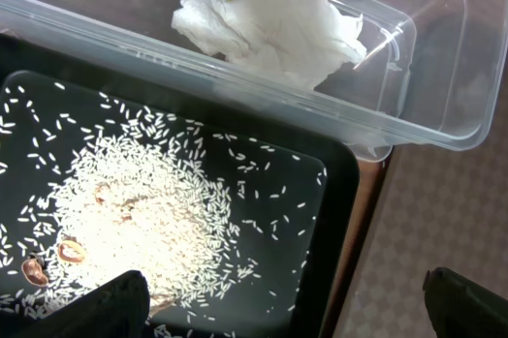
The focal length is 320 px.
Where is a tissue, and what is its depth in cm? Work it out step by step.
Position in the image: (289, 38)
Endpoints: (196, 44), (362, 44)
Size in pixels = 362 - 196 = 166 px
Actual size ≈ 12.9 cm
Depth = focal length · actual size / size in pixels = 320 · 12.9 / 166 = 24.9 cm
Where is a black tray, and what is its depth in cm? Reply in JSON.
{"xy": [5, 56], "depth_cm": 20.6}
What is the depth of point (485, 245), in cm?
30.4
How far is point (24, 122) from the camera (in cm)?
22.1
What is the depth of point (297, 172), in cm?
26.4
